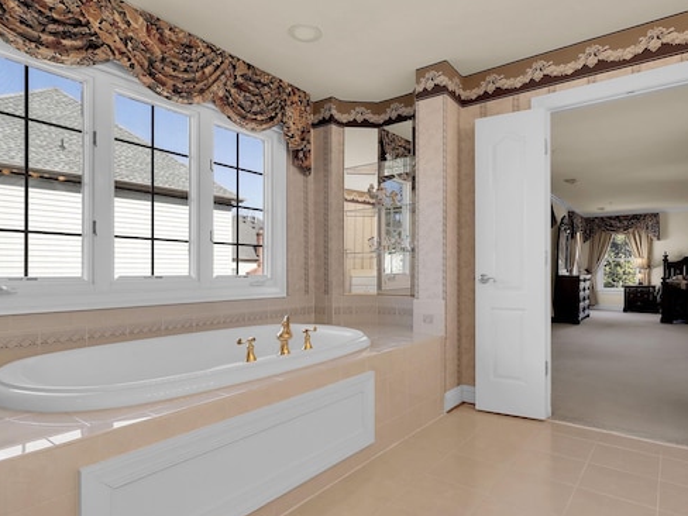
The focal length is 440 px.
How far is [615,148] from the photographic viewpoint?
501 cm

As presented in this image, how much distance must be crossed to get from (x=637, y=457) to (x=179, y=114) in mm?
3413

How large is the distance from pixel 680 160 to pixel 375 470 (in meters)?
5.81

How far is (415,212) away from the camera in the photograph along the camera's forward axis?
132 inches

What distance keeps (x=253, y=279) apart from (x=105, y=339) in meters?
1.13

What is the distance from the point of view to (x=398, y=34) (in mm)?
2772

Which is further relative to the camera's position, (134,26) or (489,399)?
(489,399)

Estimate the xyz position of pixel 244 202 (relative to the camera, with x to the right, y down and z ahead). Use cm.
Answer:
(-75, -42, 343)

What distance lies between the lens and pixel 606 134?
4.53m

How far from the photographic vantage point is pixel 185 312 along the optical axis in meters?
2.92

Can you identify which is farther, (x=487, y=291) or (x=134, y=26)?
(x=487, y=291)

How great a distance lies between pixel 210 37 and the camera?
112 inches

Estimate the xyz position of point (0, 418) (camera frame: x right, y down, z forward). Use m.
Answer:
(-1.06, 0.50, 1.43)

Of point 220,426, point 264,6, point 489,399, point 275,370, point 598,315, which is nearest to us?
point 220,426

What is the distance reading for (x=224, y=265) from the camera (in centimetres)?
327

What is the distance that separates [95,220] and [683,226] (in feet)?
36.4

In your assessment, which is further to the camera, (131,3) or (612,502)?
(131,3)

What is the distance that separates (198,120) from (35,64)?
93 centimetres

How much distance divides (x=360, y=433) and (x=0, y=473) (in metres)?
1.47

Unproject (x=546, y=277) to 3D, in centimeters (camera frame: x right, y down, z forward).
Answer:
(132, 12, 280)

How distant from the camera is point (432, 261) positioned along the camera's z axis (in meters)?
3.10

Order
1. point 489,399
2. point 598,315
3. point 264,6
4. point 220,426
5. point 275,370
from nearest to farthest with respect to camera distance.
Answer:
point 220,426 < point 275,370 < point 264,6 < point 489,399 < point 598,315

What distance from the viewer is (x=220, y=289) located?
3.17 meters
